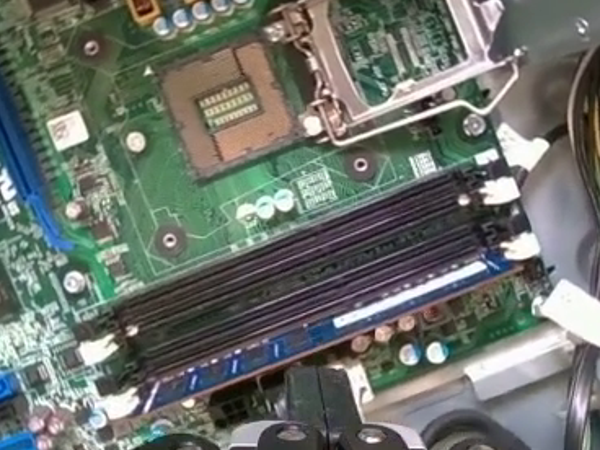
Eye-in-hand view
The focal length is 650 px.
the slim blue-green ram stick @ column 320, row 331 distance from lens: 22 centimetres.
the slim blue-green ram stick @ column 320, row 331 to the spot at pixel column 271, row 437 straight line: 10 centimetres.
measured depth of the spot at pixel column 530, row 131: 25 centimetres.
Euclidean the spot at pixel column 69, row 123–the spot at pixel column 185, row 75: 5 centimetres.
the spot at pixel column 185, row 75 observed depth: 23 centimetres.
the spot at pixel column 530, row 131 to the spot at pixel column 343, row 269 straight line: 9 centimetres.
